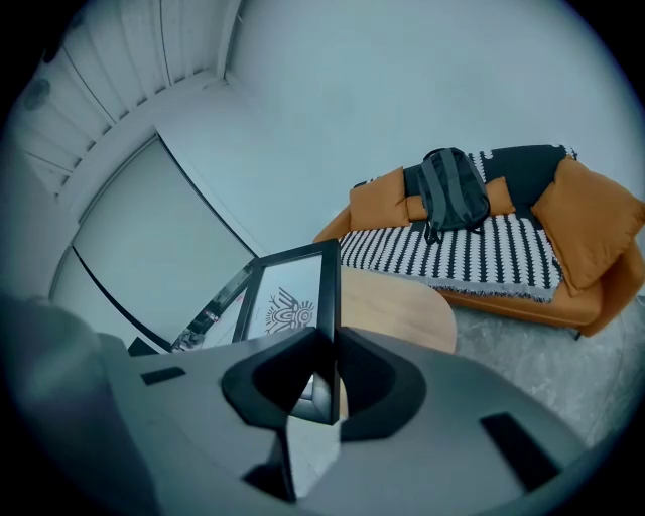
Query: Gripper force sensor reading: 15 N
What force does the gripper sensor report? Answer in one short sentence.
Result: The gripper force sensor reports 15 N.
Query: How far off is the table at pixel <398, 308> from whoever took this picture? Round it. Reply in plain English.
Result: About 48 centimetres from the camera.
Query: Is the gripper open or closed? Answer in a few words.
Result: Mostly closed, around a frame.
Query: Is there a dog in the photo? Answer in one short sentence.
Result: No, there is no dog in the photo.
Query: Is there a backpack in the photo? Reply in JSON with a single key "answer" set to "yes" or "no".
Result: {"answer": "yes"}
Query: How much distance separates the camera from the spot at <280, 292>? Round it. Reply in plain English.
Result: About 14 centimetres.
